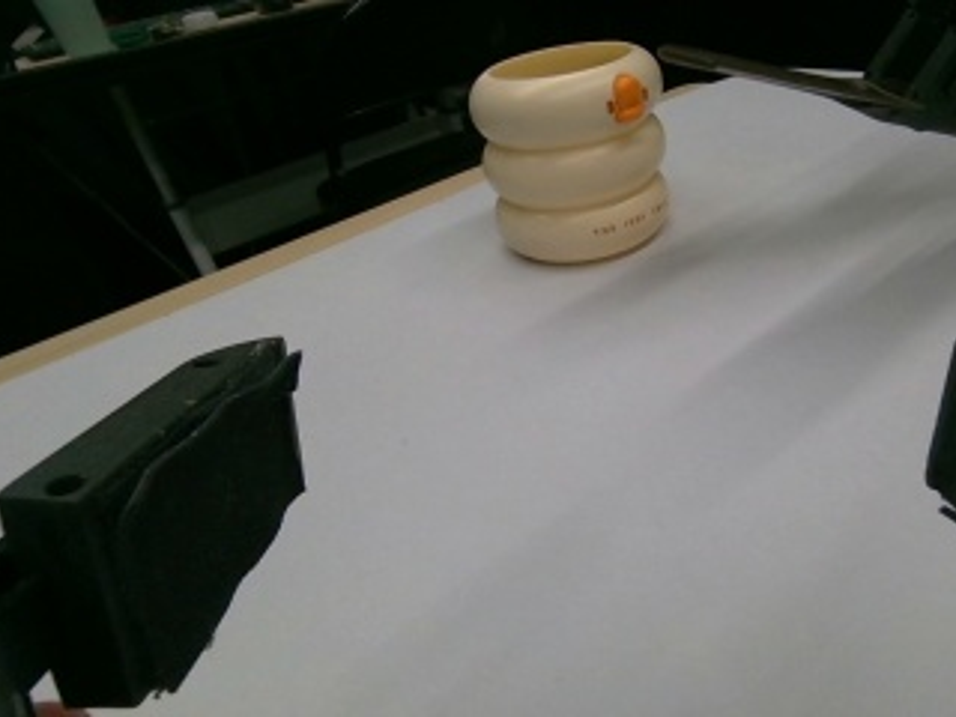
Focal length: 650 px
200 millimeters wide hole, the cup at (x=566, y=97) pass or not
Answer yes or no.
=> Yes.
